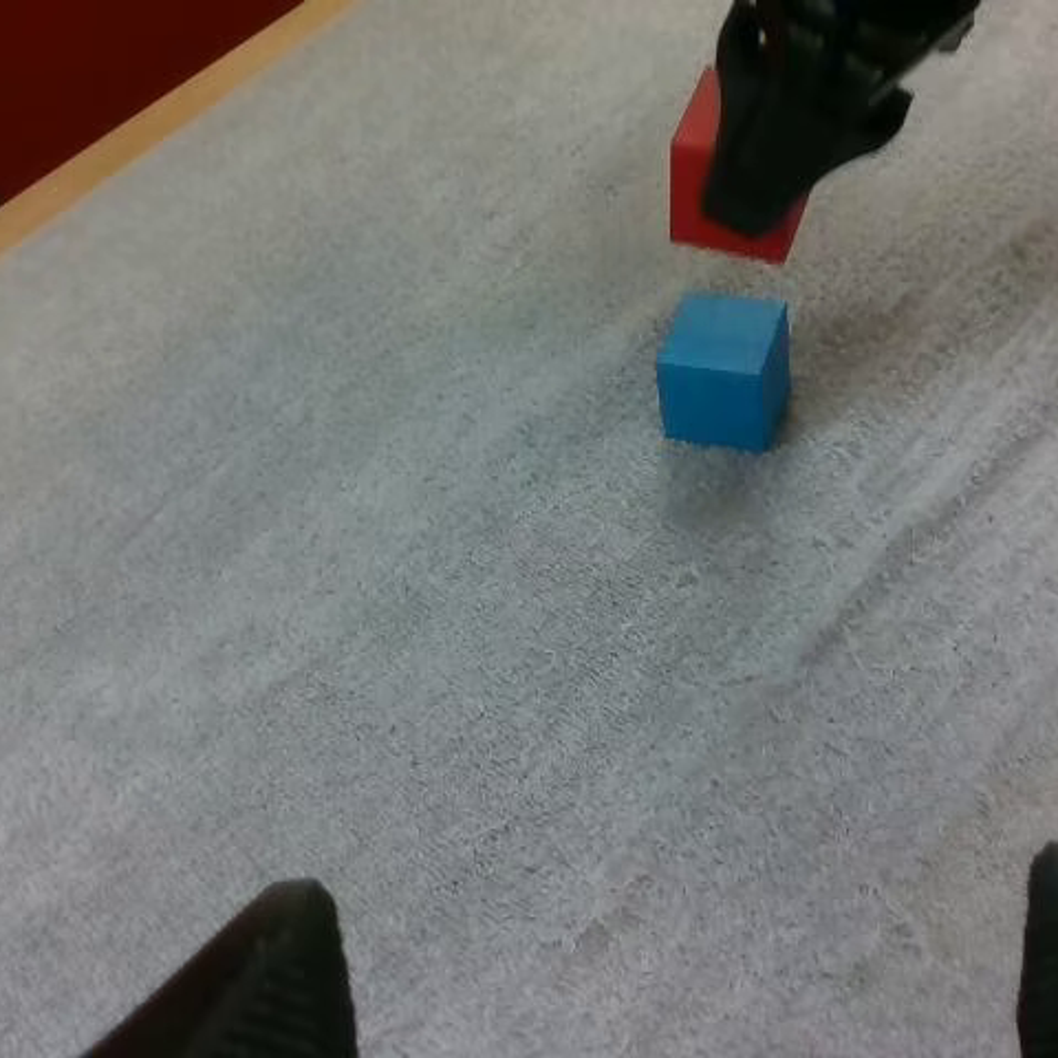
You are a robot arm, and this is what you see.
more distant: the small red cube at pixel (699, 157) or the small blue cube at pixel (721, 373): small blue cube
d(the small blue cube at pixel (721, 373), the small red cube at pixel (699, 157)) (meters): 0.090
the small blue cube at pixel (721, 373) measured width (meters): 0.051
